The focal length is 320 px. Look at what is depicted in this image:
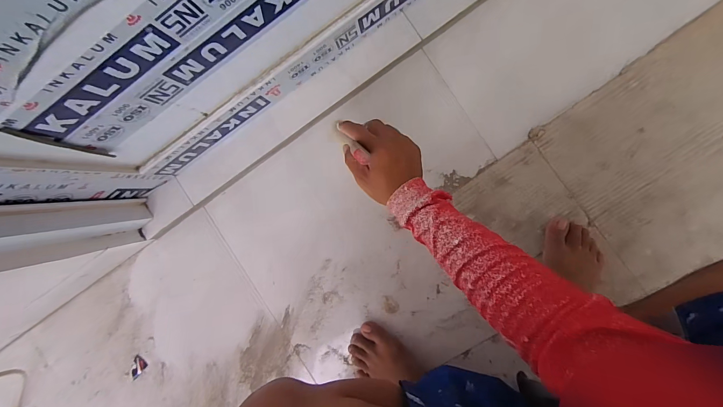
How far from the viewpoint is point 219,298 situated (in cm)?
62.9

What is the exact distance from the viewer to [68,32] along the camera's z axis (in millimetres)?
266

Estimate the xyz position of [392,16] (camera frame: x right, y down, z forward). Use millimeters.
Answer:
(51, -305, 521)

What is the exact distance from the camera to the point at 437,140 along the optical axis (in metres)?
0.561

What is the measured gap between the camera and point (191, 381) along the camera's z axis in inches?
25.15

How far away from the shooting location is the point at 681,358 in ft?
0.705

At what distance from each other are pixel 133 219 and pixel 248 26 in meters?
0.429

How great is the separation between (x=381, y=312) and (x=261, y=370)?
0.267 metres

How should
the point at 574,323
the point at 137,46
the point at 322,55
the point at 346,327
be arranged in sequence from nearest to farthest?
the point at 574,323, the point at 137,46, the point at 322,55, the point at 346,327

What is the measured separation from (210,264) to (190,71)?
38.1 cm

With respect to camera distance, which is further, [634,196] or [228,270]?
[228,270]

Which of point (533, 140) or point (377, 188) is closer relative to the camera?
point (377, 188)

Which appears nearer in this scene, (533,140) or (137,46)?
(137,46)

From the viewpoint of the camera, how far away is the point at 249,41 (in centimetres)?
40.5

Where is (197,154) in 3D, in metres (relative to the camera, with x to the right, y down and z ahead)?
(-0.292, -0.088, 0.568)

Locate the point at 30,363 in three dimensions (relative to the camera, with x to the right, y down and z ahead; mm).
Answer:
(-710, 343, 684)

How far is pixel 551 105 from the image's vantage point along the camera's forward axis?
0.570 meters

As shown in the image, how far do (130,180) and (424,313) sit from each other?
0.544 metres

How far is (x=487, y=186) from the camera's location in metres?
0.549

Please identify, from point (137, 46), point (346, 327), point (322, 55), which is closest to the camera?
point (137, 46)

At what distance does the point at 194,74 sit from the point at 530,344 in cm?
48.4

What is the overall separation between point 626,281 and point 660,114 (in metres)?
0.272

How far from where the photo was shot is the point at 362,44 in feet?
1.745
